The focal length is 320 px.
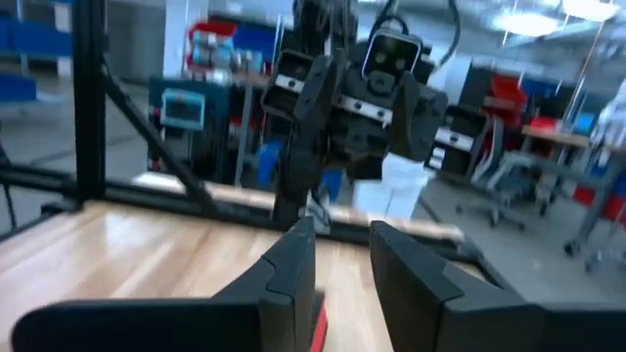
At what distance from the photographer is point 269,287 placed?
0.061 meters

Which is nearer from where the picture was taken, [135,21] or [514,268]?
[514,268]

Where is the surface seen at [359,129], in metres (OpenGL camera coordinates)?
(0.038, 0.041, -0.272)

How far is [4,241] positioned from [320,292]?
43.1cm

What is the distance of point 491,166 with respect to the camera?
10.519 ft

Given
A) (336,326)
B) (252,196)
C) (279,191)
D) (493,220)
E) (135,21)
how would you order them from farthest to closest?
1. (135,21)
2. (493,220)
3. (252,196)
4. (279,191)
5. (336,326)

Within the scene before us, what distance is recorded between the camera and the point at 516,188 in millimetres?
3165

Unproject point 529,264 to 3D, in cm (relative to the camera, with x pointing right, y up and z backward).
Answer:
(163.7, -66.3, -238.8)

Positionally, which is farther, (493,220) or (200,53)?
(493,220)

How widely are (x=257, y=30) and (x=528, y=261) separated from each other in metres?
2.712

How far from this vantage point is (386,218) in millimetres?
747

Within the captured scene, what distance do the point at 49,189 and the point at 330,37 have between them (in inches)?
21.95

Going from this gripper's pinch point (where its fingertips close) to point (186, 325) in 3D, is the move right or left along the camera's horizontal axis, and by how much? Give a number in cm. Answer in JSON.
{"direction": "left", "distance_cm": 2.5}

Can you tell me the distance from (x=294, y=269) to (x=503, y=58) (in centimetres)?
541.8

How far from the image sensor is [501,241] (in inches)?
108.81

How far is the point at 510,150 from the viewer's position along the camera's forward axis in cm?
362.7

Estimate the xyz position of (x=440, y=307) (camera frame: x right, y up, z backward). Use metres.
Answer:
(0.024, -0.025, -0.059)

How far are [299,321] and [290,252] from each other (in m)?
0.016

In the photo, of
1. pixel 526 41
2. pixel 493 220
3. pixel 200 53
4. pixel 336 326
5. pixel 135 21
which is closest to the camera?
pixel 336 326

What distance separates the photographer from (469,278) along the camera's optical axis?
6.6 cm

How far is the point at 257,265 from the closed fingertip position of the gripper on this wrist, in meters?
0.045

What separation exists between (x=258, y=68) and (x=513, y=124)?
3196 millimetres

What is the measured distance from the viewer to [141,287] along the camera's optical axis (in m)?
0.383

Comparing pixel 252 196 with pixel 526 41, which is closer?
pixel 252 196

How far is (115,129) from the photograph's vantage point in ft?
12.071

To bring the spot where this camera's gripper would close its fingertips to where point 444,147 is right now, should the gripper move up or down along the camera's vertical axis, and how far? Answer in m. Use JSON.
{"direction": "up", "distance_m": 0.043}

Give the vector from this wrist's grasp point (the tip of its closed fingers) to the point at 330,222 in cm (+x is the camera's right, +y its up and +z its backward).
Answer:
(1.9, -6.8, -50.2)
